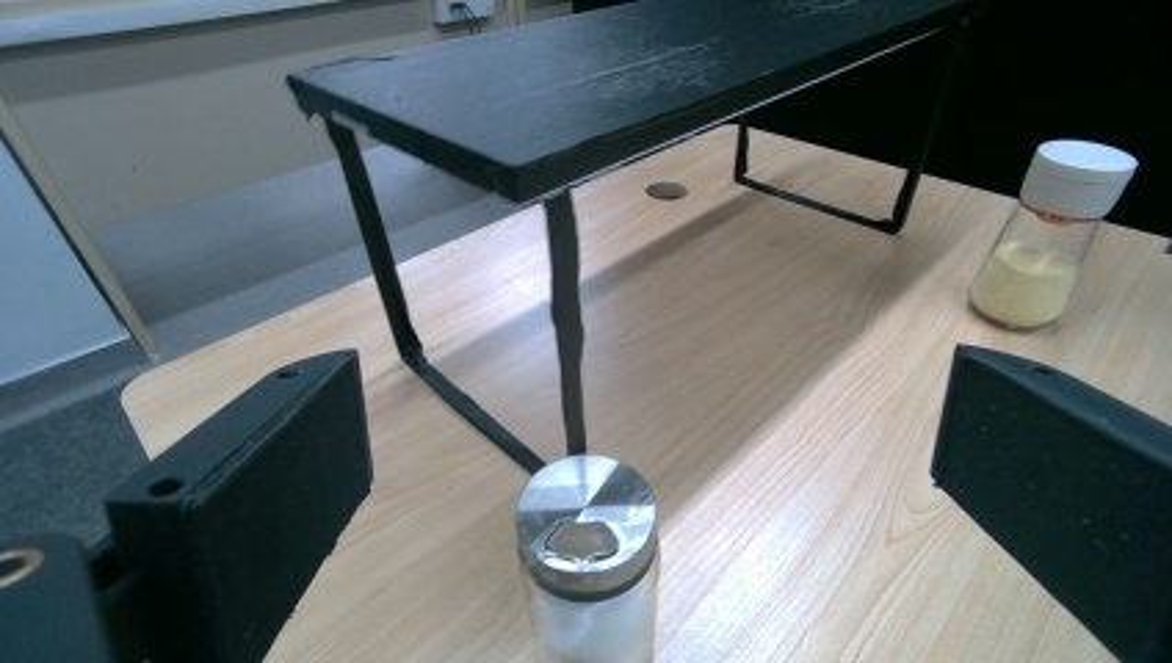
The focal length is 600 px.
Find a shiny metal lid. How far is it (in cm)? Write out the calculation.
Position in the image: (587, 542)
Endpoints: (587, 457), (587, 600)
Size in the image = 600 - 457 = 143 px
Physical size ≈ 6.9 cm
Distance from the camera = focal length * physical size / size in the image = 600 * 6.9 / 143 = 29.0 cm
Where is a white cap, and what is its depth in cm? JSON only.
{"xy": [1079, 172], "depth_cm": 45.9}
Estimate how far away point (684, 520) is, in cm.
42.6
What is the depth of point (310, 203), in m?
2.165
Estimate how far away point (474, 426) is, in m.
0.505
